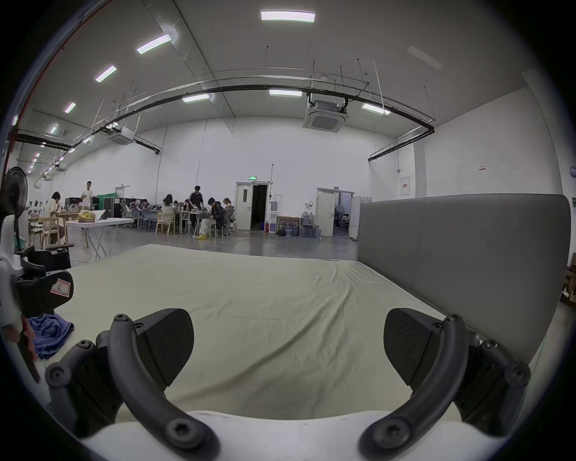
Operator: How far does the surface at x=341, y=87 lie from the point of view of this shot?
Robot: 405 cm
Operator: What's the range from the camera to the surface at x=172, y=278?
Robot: 72 cm
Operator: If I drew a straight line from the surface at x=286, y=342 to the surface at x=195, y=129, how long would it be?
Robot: 919 cm
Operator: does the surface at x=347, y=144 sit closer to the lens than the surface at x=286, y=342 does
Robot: no
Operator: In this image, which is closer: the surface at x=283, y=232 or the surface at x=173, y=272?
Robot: the surface at x=173, y=272
